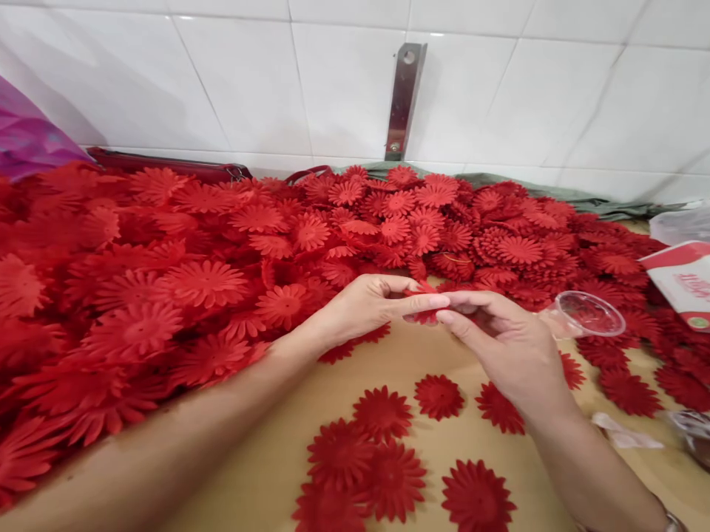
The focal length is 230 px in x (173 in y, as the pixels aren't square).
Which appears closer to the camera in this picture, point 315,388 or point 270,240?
point 315,388

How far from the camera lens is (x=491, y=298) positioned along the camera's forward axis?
192mm

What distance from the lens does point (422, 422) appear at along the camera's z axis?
0.220 meters

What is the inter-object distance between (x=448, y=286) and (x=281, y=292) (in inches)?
9.35

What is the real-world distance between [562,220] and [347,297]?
1.290 feet

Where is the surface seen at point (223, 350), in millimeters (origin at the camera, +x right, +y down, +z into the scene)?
(-111, 96, 209)

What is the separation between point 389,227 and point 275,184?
266mm

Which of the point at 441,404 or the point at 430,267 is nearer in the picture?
the point at 441,404

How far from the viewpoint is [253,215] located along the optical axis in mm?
299

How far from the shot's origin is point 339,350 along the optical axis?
0.267 metres

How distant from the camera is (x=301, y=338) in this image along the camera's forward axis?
200mm

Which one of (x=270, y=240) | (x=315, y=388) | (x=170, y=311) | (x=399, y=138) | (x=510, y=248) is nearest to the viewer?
(x=170, y=311)

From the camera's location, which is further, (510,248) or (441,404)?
(510,248)

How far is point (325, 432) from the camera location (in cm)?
21.4

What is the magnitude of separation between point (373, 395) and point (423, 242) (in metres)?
0.252

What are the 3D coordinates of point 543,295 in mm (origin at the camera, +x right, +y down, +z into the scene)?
(260, 55, 296)

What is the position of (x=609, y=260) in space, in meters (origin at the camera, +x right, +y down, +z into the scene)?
(0.382, -0.011, 0.312)

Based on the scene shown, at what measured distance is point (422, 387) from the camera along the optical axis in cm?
23.6

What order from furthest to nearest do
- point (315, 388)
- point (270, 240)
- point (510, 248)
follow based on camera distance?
point (510, 248) → point (270, 240) → point (315, 388)

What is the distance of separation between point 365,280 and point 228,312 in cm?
14.0

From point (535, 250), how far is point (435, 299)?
233 millimetres

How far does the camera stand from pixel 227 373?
0.183 meters

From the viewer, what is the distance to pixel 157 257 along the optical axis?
0.239 m
